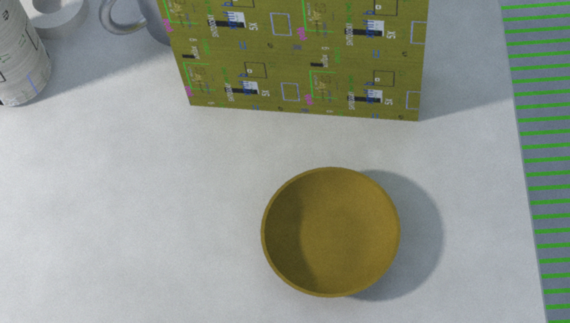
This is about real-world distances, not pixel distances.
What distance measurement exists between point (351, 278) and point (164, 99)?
0.755 feet

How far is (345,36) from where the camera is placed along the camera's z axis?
0.76m

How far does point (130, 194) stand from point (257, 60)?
15.9cm

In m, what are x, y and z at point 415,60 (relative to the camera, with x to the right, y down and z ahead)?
(0.098, -0.076, 0.782)

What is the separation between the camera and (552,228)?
4.882 ft

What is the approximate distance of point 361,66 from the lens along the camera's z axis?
0.80 m

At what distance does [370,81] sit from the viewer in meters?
0.82

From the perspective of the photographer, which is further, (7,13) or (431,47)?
(431,47)

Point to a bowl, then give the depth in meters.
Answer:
(330,232), 0.831 meters

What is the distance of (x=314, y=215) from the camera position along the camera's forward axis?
0.84m

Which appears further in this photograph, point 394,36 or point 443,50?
point 443,50

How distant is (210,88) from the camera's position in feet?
2.82

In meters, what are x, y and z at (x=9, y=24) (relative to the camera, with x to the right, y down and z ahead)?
(-0.216, -0.107, 0.816)

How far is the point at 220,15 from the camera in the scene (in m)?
0.76

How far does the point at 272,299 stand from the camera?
0.81 meters

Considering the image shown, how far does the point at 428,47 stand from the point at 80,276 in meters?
0.35

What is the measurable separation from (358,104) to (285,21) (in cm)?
13.0

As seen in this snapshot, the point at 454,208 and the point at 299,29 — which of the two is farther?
the point at 454,208
